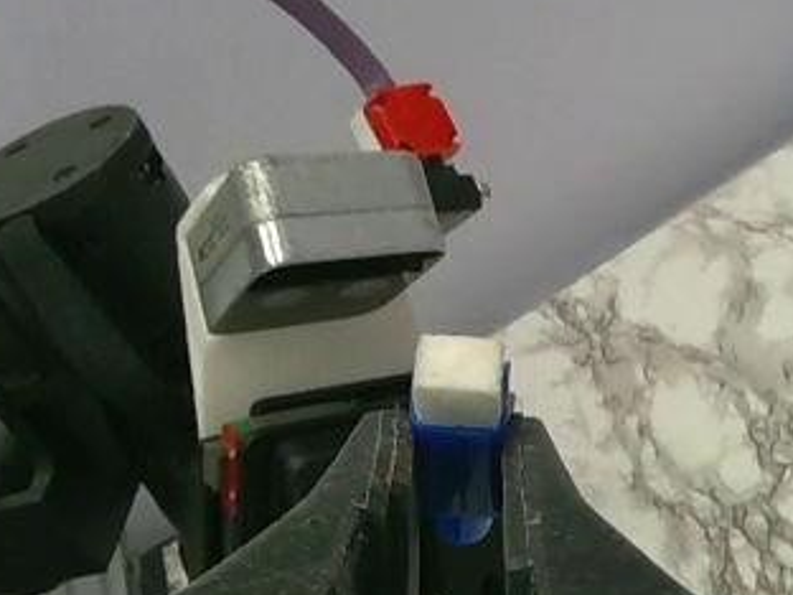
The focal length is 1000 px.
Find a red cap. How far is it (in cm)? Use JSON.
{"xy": [405, 113], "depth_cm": 22.2}
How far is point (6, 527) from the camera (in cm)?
28.6
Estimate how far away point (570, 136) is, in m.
0.782
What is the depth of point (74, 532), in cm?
29.0
